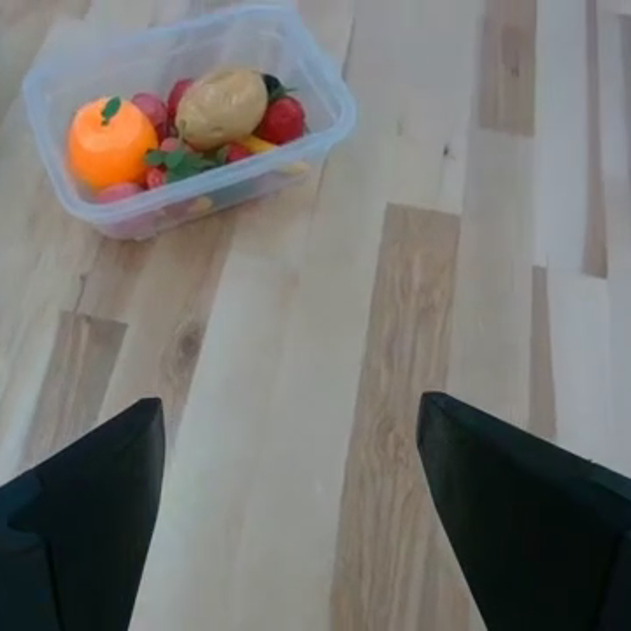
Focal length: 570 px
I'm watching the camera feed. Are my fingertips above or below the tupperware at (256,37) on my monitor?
below
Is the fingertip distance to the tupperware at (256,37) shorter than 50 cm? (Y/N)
Y
